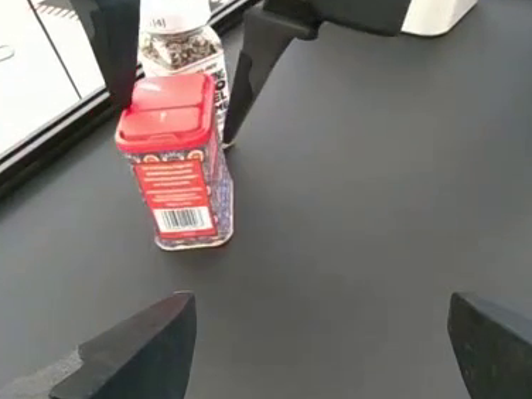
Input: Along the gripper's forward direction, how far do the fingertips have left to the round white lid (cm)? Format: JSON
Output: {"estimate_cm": 20.6}
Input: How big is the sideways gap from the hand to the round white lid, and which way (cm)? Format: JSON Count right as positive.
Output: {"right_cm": -7.2}
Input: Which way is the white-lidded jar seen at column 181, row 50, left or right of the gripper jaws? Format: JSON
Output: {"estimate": "left"}
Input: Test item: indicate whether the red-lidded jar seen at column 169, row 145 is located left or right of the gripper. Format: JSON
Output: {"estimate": "left"}
